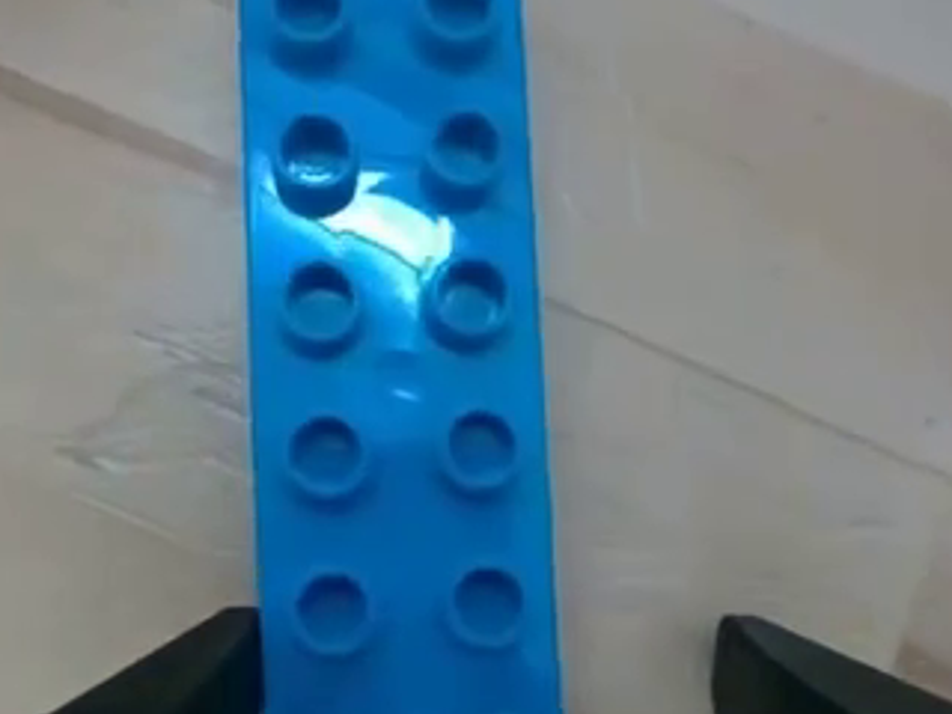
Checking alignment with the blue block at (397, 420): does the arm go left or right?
Looks like left.
